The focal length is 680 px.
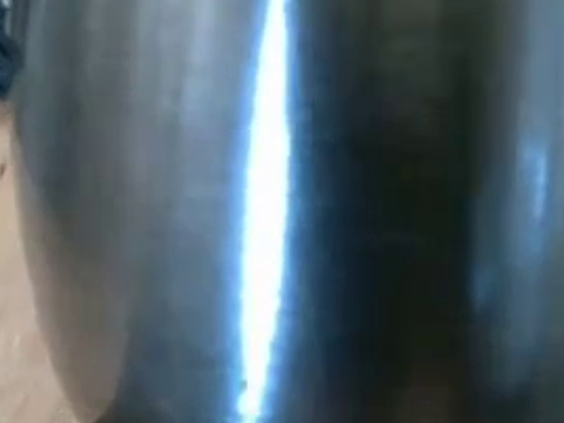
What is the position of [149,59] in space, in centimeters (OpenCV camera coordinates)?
(-0.9, -1.1, 4.8)

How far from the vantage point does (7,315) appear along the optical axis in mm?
316

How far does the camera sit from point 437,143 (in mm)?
47

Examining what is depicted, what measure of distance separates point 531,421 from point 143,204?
0.036 m

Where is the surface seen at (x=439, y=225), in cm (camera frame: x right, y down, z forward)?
(1.1, 0.1, 4.8)

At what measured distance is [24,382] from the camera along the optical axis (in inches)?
11.24

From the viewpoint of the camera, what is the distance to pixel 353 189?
0.157ft

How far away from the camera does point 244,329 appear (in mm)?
52

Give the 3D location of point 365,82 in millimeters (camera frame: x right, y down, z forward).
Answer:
(5, -8, 46)

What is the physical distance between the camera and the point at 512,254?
50 mm

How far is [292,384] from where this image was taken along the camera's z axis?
5.2 cm

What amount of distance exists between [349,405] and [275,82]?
0.081ft

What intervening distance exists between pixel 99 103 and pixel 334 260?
0.021m

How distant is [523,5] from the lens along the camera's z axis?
0.148 ft

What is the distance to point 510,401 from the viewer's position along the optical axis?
5.4 centimetres
